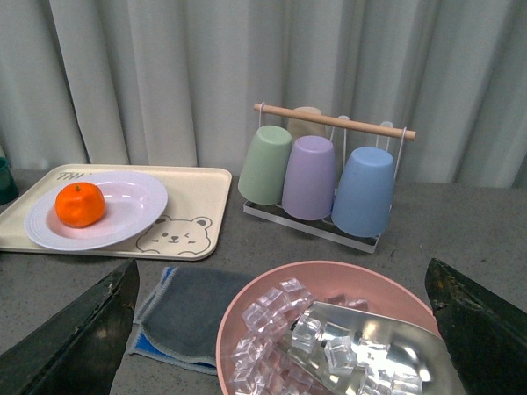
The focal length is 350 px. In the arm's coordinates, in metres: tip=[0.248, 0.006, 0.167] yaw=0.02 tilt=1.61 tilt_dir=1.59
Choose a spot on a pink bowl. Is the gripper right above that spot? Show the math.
Pink bowl: at (327, 278)
Going straight down, the gripper lands: below the picture
Offset right in the picture ≈ 0.071 m
Offset up in the picture ≈ 0.204 m
Picture right, in the arm's axes = (cos(yaw), sin(yaw)) = (cos(0.02), sin(0.02)) = (1.000, 0.020)
Picture up, in the arm's axes = (-sin(yaw), cos(yaw)) = (-0.020, 1.000)
Move = offset right × picture right + offset up × picture up = 0.071 × (1.000, 0.020) + 0.204 × (-0.020, 1.000) = (0.067, 0.205) m
Goal = tip + move = (0.248, 0.006) + (0.067, 0.205) = (0.315, 0.211) m
Distance to move = √(0.067² + 0.205²) = 0.216 m
Lined up (within 0.02 m)? 0.216 ≥ 0.02, so no
